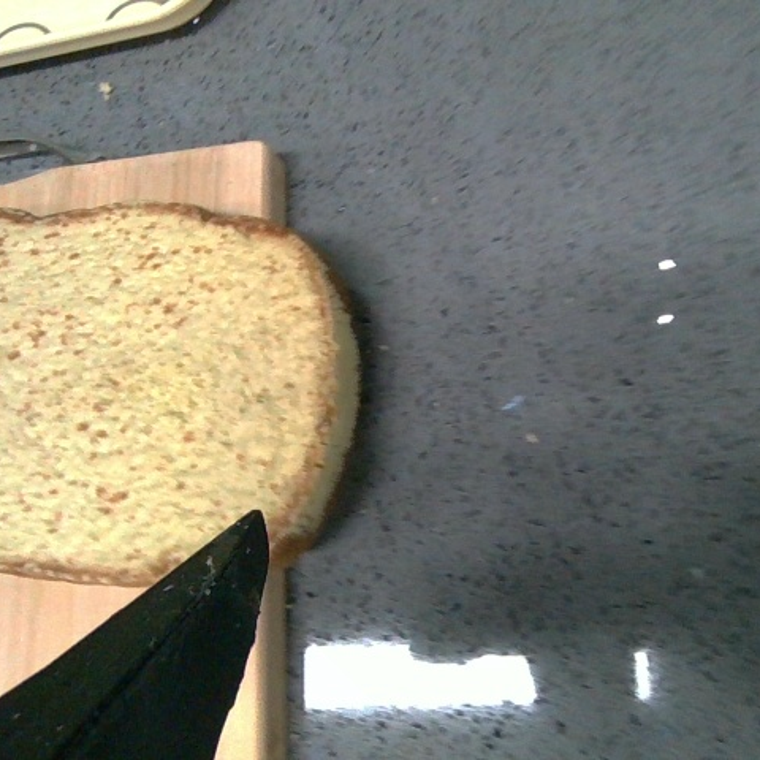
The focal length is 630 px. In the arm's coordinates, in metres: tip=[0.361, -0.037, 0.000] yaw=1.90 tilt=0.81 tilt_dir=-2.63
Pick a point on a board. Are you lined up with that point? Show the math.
Board: pixel (18, 624)
Going straight down, the gripper lands at: (544, 544)
Gap right in the picture ≈ -0.153 m
Gap up in the picture ≈ -0.025 m
Picture right, in the arm's axes = (cos(yaw), sin(yaw)) = (cos(1.90), sin(1.90)) = (-0.323, 0.946)
Picture up, in the arm's axes = (-sin(yaw), cos(yaw)) = (-0.946, -0.323)
Move = gap right * picture right + gap up * picture up = -0.153 * (-0.323, 0.946) + (-0.025) * (-0.946, -0.323) = (0.073, -0.137) m
New position = tip + move = (0.361, -0.037) + (0.073, -0.137) = (0.434, -0.174) m
Length of the move = sqrt(0.073^2 + (-0.137)^2) = 0.155 m
Lined up (within 0.02 m)? 0.155 >= 0.02, so no
